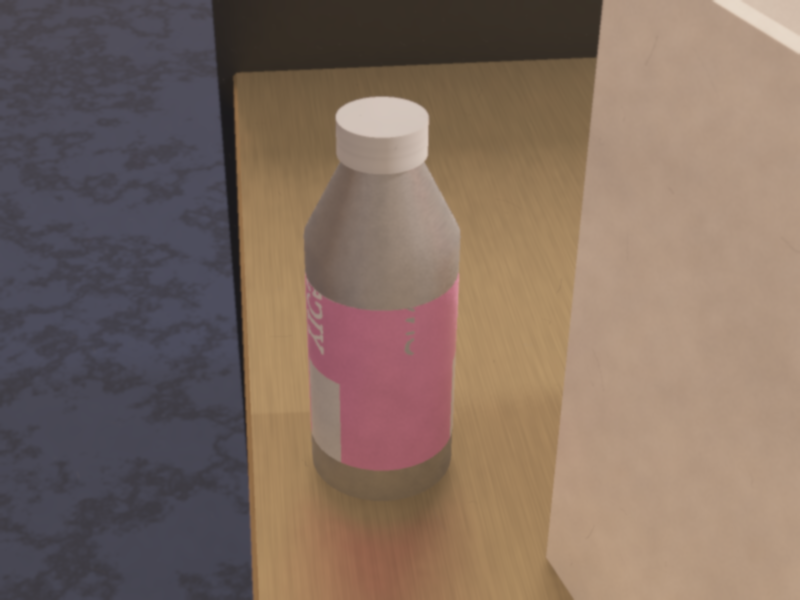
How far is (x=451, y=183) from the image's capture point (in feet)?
2.20

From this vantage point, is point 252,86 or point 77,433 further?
point 77,433

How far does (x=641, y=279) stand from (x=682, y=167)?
0.04 meters

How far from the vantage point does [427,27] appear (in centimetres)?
78.4

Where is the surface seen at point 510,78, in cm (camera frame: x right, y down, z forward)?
(6.8, -13.7, 78.2)

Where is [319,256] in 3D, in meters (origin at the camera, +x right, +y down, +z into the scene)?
(-0.027, -0.014, 0.419)

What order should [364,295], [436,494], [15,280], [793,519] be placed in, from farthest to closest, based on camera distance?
1. [15,280]
2. [436,494]
3. [364,295]
4. [793,519]

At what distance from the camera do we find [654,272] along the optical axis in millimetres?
333

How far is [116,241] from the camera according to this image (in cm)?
184.7

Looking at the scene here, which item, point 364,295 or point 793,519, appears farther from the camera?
point 364,295

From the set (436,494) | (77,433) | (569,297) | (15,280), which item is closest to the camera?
(436,494)

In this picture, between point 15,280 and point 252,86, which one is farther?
point 15,280

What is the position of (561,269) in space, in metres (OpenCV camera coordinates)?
(0.077, -0.014, 0.600)

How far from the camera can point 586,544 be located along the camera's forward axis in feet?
1.34

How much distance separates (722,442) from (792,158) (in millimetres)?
82

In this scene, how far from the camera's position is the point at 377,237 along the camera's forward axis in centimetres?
41.0

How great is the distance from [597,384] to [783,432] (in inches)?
3.60

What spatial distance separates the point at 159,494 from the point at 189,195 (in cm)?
67.9

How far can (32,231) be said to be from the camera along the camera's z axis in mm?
1868

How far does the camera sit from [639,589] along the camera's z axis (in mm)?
379

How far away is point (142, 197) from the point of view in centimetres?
195.6

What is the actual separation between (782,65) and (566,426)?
0.17 m

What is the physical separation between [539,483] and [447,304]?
0.288ft
